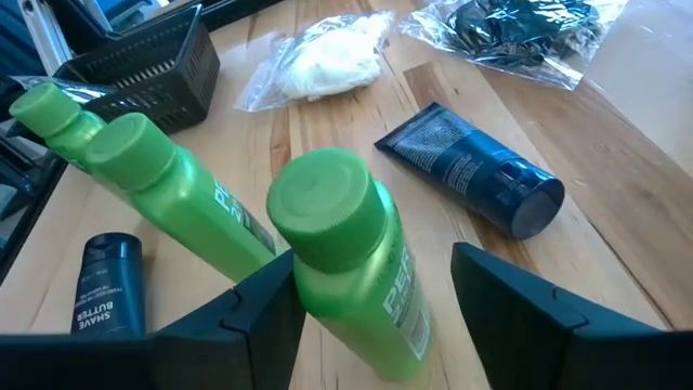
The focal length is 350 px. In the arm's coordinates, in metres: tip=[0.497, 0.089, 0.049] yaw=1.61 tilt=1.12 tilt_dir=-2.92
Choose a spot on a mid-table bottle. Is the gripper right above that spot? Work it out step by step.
Mid-table bottle: pixel (357, 270)
Spot straight below the gripper: (387, 254)
Gap right in the image ≈ 0.000 m
Gap up in the image ≈ -0.021 m
Image right, in the arm's axes = (cos(yaw), sin(yaw)) = (cos(1.61), sin(1.61)) = (-0.039, 0.999)
Image up, in the arm's axes = (-sin(yaw), cos(yaw)) = (-0.999, -0.039)
Move = gap right * image right + gap up * image up = 0.000 * (-0.039, 0.999) + (-0.021) * (-0.999, -0.039) = (0.021, 0.001) m
Goal = tip + move = (0.497, 0.089) + (0.021, 0.001) = (0.518, 0.090) m
Length of the move = sqrt(0.021^2 + 0.001^2) = 0.021 m
Lined up (within 0.02 m)? 0.021 >= 0.02, so no
